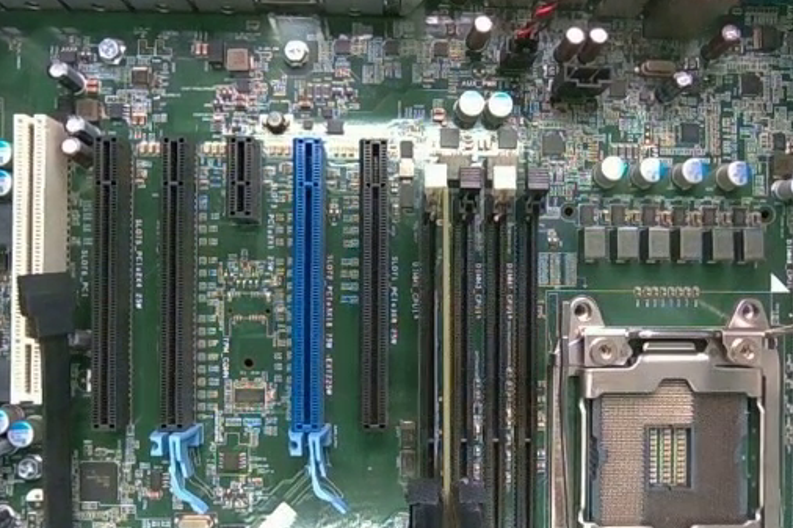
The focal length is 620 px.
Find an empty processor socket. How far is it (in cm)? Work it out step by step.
Position in the image: (668, 455)
Edges: (575, 445), (779, 445)
Span in the image = 779 - 575 = 204 px
Real span ≈ 6.9 cm
Depth = focal length × real span / span in the image = 620 × 6.9 / 204 = 21.0 cm
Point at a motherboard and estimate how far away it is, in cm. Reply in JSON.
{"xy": [256, 514], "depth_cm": 19.5}
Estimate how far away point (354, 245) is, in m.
0.197
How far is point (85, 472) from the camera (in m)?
0.194
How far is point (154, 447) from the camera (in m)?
0.183
